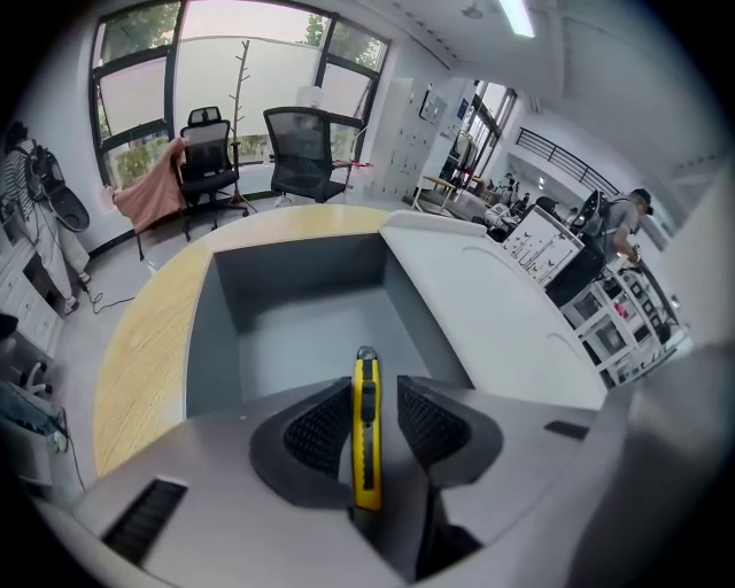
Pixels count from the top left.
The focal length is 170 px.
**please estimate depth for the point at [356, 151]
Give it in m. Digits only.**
2.44

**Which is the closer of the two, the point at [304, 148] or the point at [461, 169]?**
point at [304, 148]

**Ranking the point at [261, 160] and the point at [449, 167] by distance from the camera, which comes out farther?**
point at [449, 167]

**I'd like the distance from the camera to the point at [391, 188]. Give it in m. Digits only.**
2.57

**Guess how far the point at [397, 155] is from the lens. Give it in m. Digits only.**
2.16

